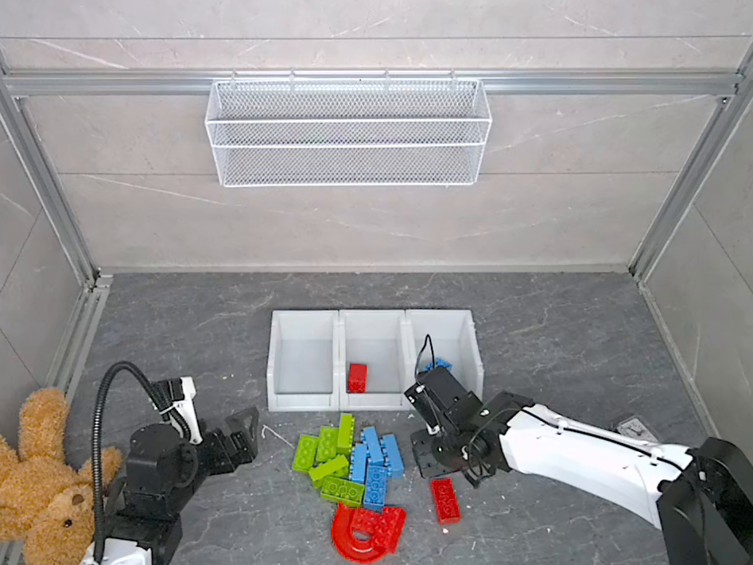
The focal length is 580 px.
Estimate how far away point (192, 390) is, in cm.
78.6
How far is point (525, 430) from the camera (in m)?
0.603
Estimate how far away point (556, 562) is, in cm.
85.4
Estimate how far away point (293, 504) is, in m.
0.910
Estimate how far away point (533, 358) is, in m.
1.093
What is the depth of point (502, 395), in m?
0.673
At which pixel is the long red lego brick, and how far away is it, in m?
(445, 498), 0.902 m
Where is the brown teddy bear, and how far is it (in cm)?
(40, 503), 82.5 cm
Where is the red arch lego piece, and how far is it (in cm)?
(347, 544), 86.3 cm
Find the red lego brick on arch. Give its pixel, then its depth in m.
(386, 525), 0.861 m
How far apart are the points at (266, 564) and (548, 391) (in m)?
0.566
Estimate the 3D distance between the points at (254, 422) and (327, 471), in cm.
16.9
